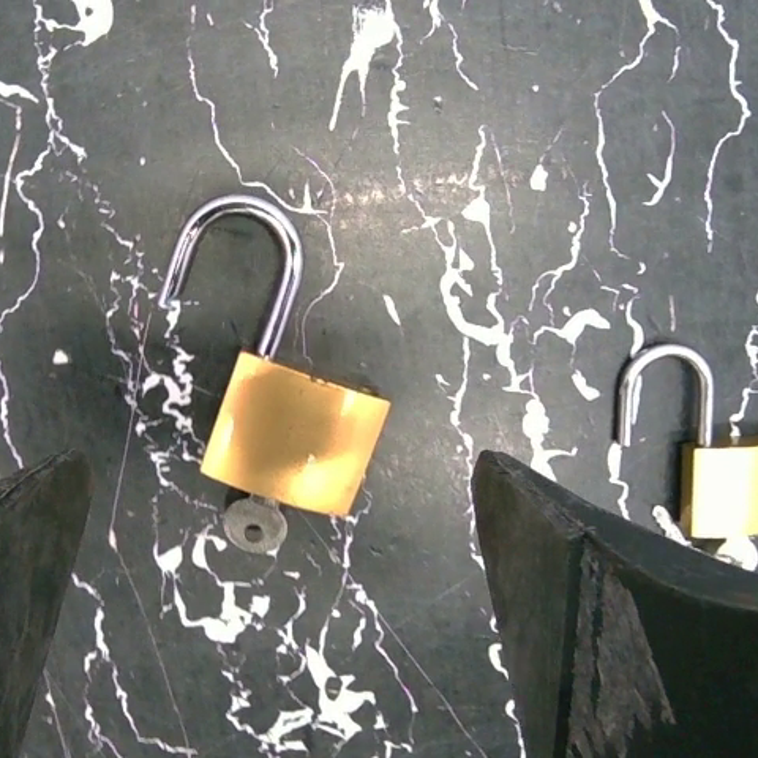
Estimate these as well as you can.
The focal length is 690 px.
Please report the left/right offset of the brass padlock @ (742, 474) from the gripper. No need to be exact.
Taken left-right from the claw, the brass padlock @ (742, 474) is located 15 centimetres to the right.
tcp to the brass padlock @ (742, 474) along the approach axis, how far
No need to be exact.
Moving straight along its axis, the tool tip reaches the level of the brass padlock @ (742, 474) after 4 centimetres.
